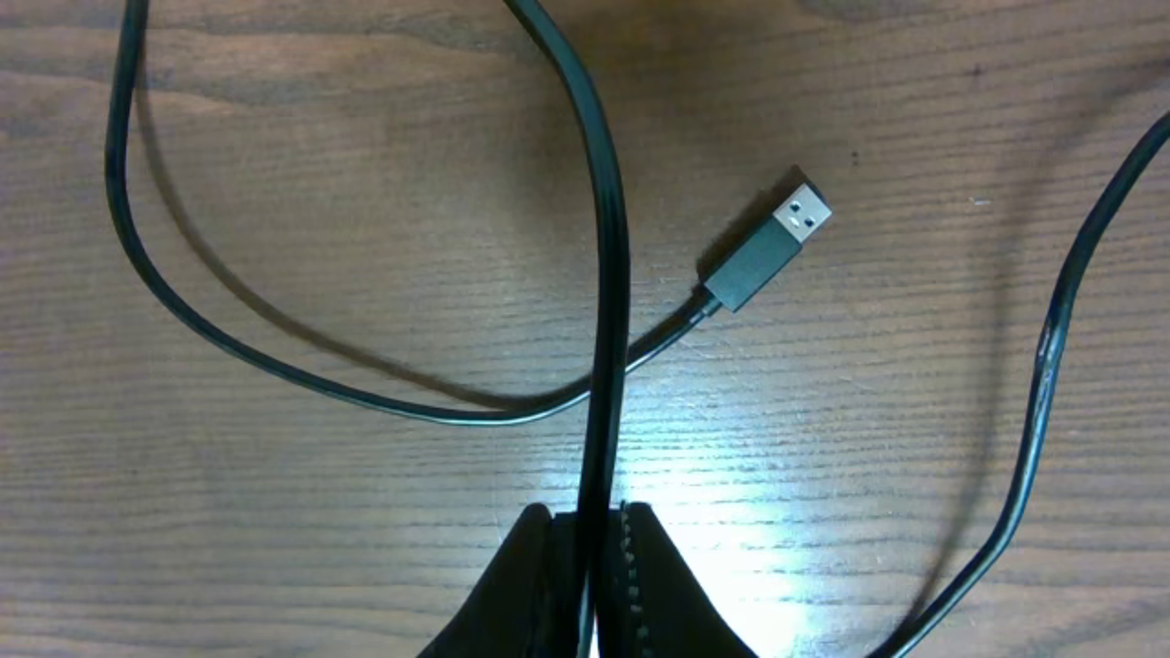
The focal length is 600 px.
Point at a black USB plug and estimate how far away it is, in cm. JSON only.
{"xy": [787, 222], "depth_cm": 16.9}
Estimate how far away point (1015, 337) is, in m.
0.17
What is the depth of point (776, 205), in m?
0.17
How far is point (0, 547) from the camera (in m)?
0.21
